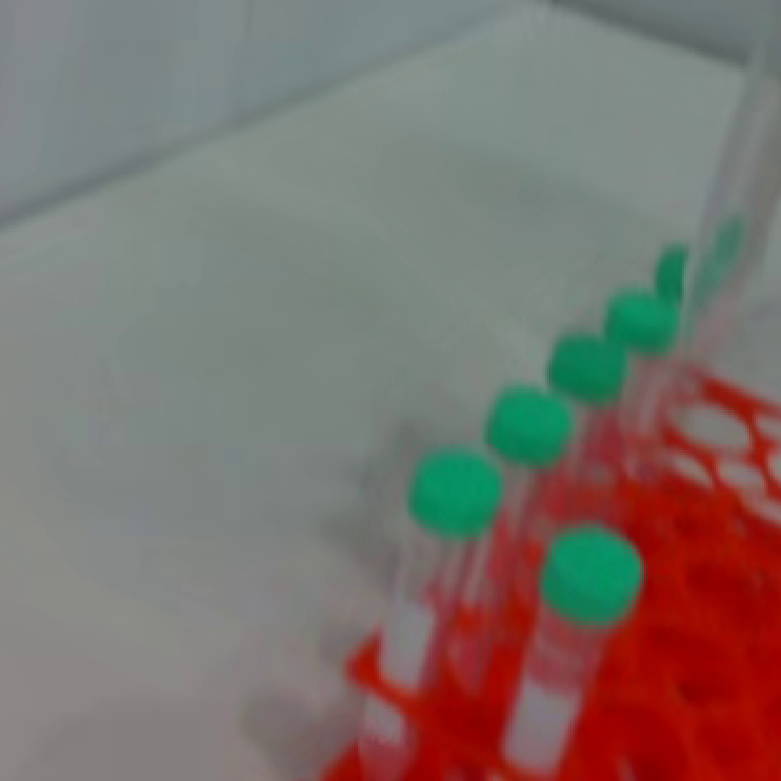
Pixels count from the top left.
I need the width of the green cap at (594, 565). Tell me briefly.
About 20 mm across.
